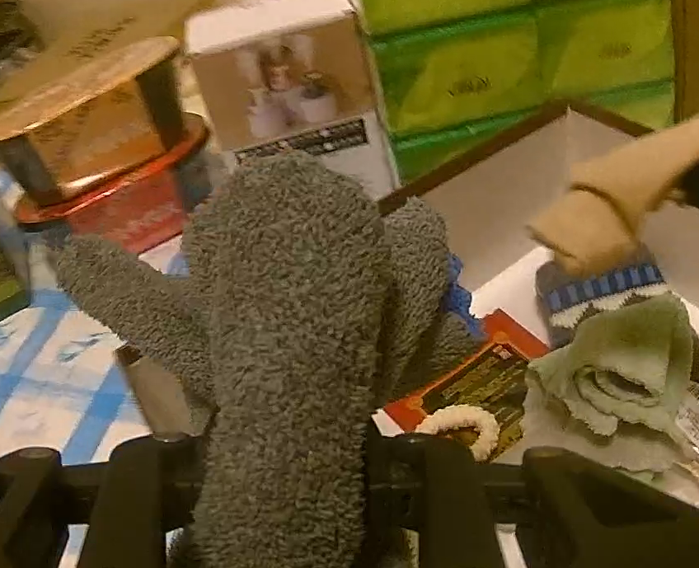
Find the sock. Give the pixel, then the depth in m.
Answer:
(621, 201), 0.199 m

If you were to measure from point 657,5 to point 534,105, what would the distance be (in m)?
0.142

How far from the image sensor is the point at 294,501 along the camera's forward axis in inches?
3.52

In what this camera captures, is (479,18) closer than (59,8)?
Yes

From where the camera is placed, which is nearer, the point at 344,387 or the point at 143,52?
the point at 344,387

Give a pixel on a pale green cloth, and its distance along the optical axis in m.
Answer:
(621, 366), 0.272 m

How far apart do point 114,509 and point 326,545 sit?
0.107ft

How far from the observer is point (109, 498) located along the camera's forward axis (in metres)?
0.077

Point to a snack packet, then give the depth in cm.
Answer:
(472, 391), 37.6 cm

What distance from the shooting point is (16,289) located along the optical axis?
529mm

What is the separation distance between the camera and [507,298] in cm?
43.1

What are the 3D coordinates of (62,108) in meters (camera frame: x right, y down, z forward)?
(-0.235, -0.145, 0.453)

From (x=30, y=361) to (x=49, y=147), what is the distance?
18.7cm

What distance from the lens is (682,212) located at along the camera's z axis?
1.182 ft

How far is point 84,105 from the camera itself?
458mm

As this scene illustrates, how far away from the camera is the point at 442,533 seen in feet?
0.237

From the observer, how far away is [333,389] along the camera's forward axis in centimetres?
9.7

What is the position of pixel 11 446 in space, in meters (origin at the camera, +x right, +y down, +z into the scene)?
(-0.256, 0.128, 0.410)

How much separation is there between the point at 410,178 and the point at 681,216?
214mm

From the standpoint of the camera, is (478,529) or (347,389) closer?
(478,529)
